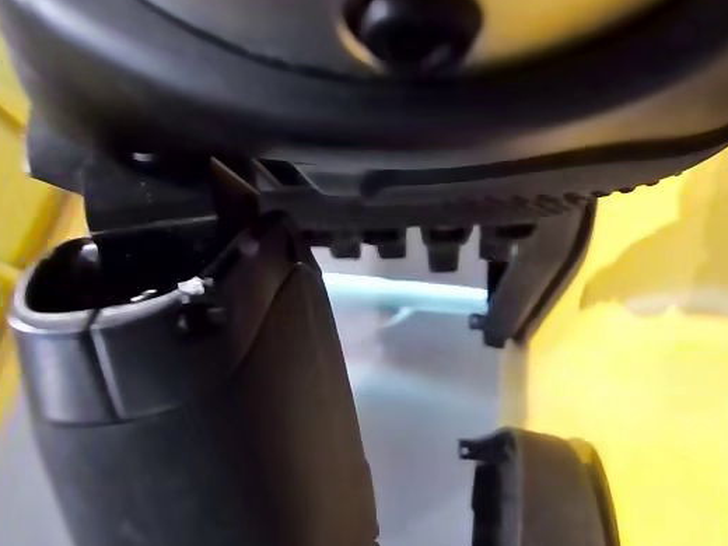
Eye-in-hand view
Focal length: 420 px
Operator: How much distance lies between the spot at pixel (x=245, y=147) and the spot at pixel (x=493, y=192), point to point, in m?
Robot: 0.043
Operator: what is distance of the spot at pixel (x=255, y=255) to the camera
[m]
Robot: 0.063
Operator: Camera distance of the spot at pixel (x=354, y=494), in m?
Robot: 0.083
